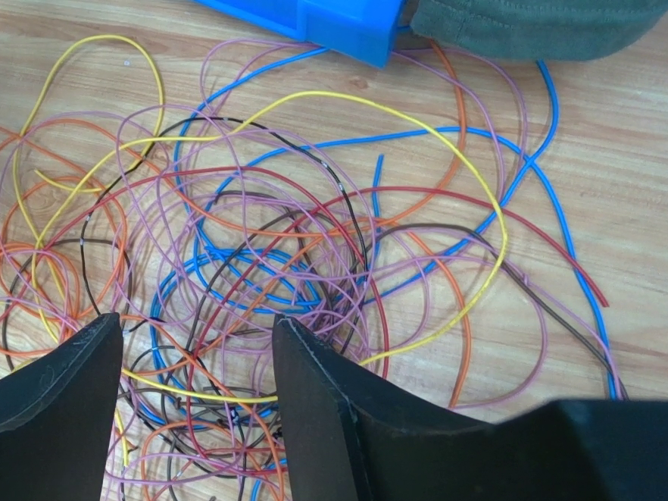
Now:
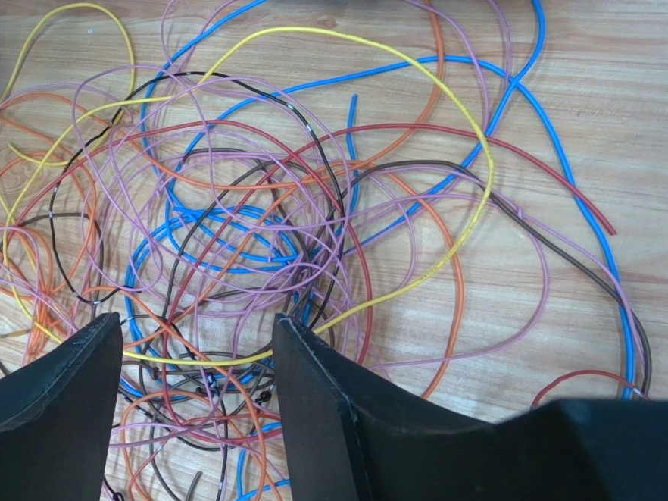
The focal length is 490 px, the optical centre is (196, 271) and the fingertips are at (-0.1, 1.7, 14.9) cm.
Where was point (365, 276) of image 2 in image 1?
[383, 326]
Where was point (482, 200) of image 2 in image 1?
[495, 266]
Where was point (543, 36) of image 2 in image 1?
[556, 120]
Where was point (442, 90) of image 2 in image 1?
[462, 161]
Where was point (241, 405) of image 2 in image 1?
[260, 438]
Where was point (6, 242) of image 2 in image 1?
[34, 264]
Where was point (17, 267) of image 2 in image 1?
[41, 288]
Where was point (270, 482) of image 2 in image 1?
out of view
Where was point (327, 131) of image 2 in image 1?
[355, 187]
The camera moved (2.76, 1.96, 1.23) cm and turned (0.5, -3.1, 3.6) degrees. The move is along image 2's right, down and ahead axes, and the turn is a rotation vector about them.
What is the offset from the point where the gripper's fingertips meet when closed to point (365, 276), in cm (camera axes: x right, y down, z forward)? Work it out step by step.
Same point in image 1: (383, 326)
Lens distortion: small
With the camera's turn undone = (383, 326) rotated by (-0.5, 3.1, -3.6) degrees = (418, 319)
Parallax in x = 418 − 365 = 53 px
Pixels from centre = 418 − 196 = 222 px
Depth = (focal length × move right − pixels from centre × move ahead) ÷ parallax = (490 × 2.76 − 222 × 1.23) ÷ 53 = (1352.4 − 273.06) ÷ 53 = 1079.34 ÷ 53 = 20.4 cm
Right of the camera = (x − centre x) × depth ÷ focal length = (365 − 196) × 20.4 ÷ 490 = 7.0 cm
Down from the camera = (y − centre y) × depth ÷ focal length = (276 − 271) × 20.4 ÷ 490 = 0.2 cm
Offset = (right, down, depth) − fingertips = (7.0, 0.2, 20.4) − (-0.1, 1.7, 14.9) = (7.1, -1.5, 5.5) cm
Between the fingers? no
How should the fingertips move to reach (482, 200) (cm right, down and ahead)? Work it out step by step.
Same point in image 1: (495, 266)
Lens distortion: small
With the camera's turn undone = (495, 266) rotated by (-0.5, 3.1, -3.6) degrees = (532, 250)
Parallax in x = 532 − 482 = 50 px
Pixels from centre = 532 − 196 = 336 px
Depth = (focal length × move right − pixels from centre × move ahead) ÷ parallax = (490 × 2.76 − 336 × 1.23) ÷ 50 = (1352.4 − 413.28) ÷ 50 = 939.12 ÷ 50 = 18.8 cm
Right of the camera = (x − centre x) × depth ÷ focal length = (482 − 196) × 18.8 ÷ 490 = 11.0 cm
Down from the camera = (y − centre y) × depth ÷ focal length = (200 − 271) × 18.8 ÷ 490 = -2.7 cm
Offset = (right, down, depth) − fingertips = (11.0, -2.7, 18.8) − (-0.1, 1.7, 14.9) = (11.1, -4.4, 3.9) cm
Between the fingers? no
